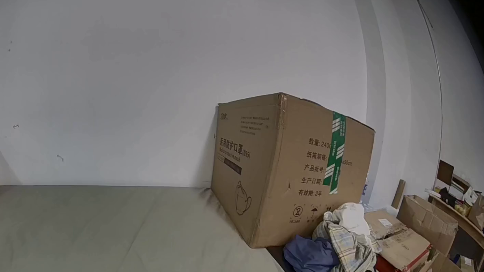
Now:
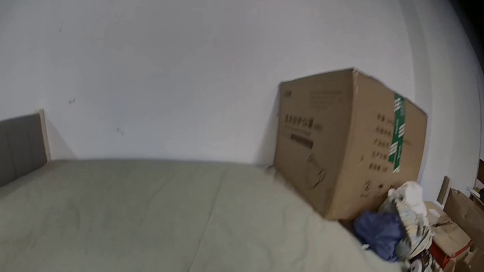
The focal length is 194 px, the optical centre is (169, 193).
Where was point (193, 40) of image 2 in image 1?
[132, 64]
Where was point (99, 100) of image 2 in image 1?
[40, 125]
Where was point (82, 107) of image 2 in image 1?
[25, 132]
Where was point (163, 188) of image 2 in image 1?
[92, 220]
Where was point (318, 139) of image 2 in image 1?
[245, 166]
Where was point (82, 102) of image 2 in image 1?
[26, 128]
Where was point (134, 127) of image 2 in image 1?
[73, 154]
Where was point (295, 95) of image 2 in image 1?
[229, 119]
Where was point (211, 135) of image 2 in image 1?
[147, 160]
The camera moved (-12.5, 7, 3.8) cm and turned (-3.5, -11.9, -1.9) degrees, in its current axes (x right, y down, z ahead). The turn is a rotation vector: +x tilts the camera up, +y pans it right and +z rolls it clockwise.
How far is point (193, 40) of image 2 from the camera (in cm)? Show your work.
Same point in image 1: (132, 64)
Lens distortion: too large to triangulate
Depth by eye ≈ 82.7 cm
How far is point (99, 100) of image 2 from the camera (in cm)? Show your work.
Same point in image 1: (40, 125)
Lens distortion: too large to triangulate
Depth by eye ≈ 104.1 cm
